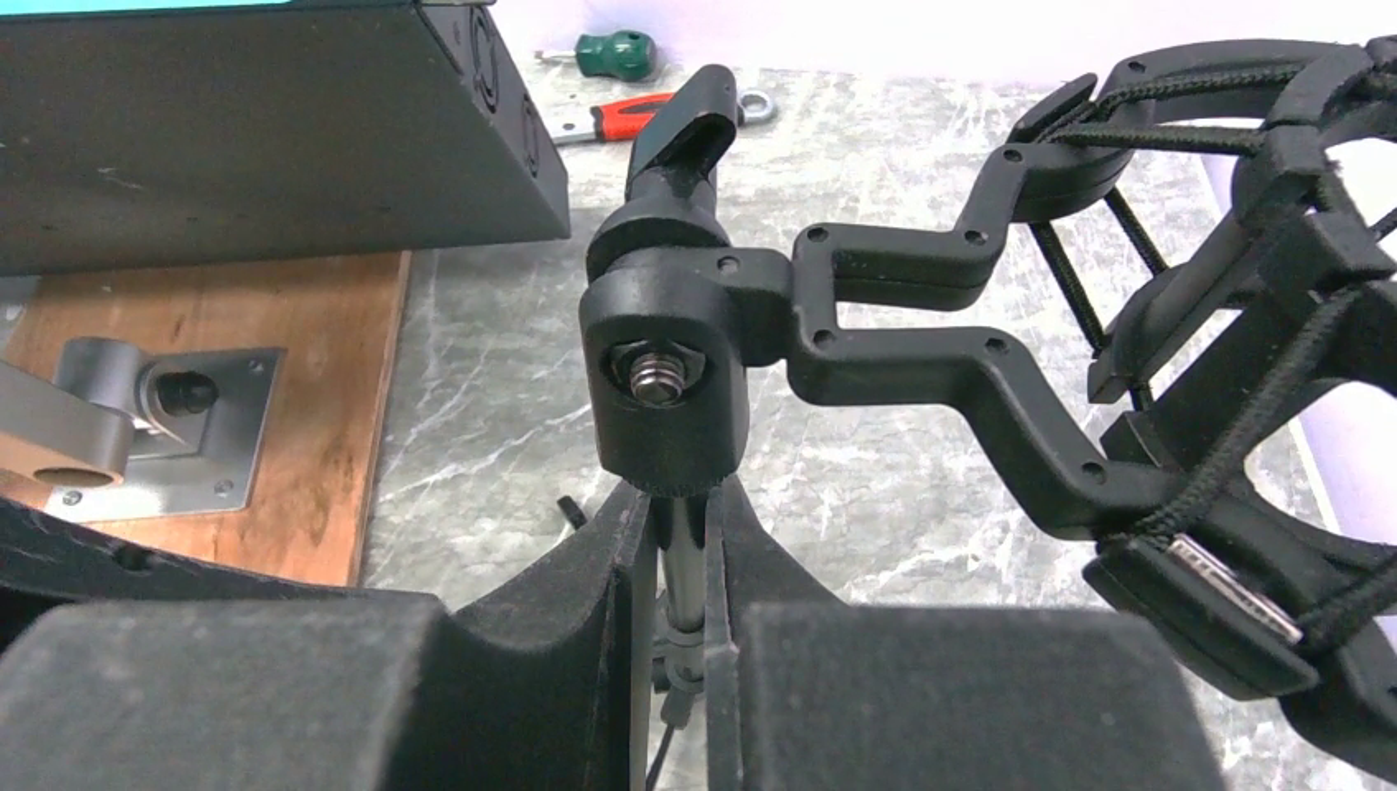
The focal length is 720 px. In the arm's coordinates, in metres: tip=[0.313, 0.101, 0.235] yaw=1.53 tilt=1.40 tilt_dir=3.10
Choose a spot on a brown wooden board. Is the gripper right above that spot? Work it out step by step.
Brown wooden board: pixel (330, 397)
Where the gripper would land: (684, 482)
Offset right in the picture ~ -0.212 m
Offset up in the picture ~ 0.139 m
Picture right, in the arm's axes = (cos(yaw), sin(yaw)) = (cos(1.53), sin(1.53)) = (0.041, 0.999)
Picture up, in the arm's axes = (-sin(yaw), cos(yaw)) = (-0.999, 0.041)
Move = offset right * picture right + offset up * picture up = -0.212 * (0.041, 0.999) + 0.139 * (-0.999, 0.041) = (-0.148, -0.206) m
Goal = tip + move = (0.313, 0.101) + (-0.148, -0.206) = (0.165, -0.105) m
Length of the move = sqrt((-0.148)**2 + (-0.206)**2) = 0.254 m
Lined up (within 0.02 m)? 0.254 >= 0.02, so no
